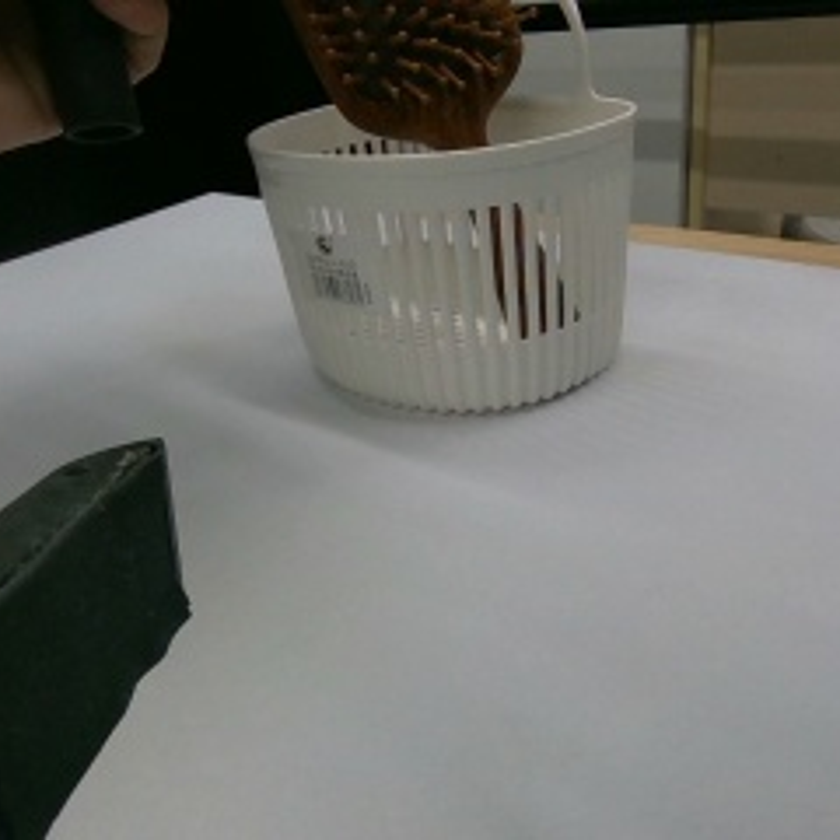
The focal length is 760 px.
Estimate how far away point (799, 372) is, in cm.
30.2
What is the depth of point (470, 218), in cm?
25.4
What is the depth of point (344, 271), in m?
0.28
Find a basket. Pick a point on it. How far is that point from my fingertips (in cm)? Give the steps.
Where the fingertips would meet: pixel (520, 463), depth ≈ 11.2 cm
Basket: pixel (453, 250), depth ≈ 26.1 cm
Ahead = object depth − fingertip depth = 26.1 − 11.2 = 14.9 cm
Right of the fingertips ≈ -1.1 cm
Down from the fingertips ≈ -6.4 cm
Total distance = √(ahead² + right² + down²) = √(14.9² + (-1.1)² + (-6.4)²) = 16.3 cm
